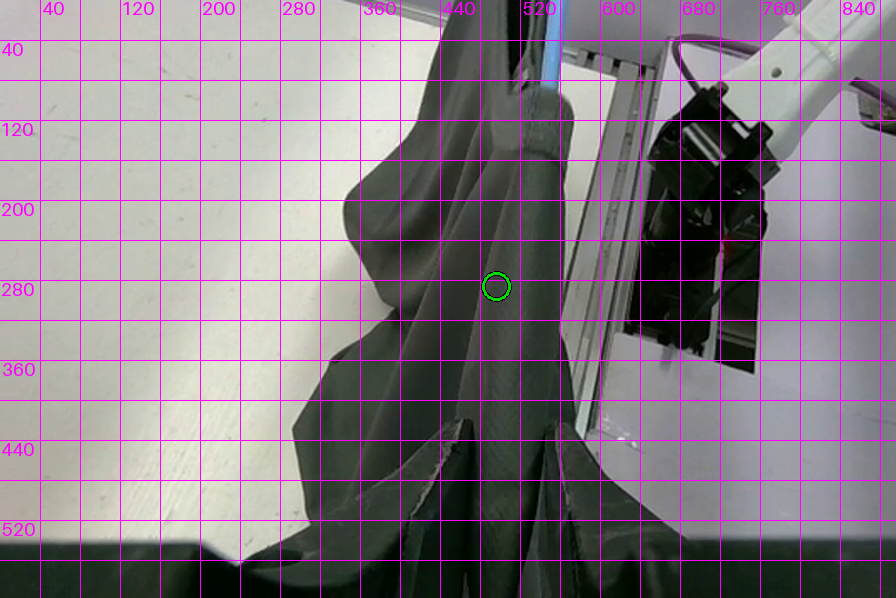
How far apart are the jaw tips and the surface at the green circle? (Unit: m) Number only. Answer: 0.033
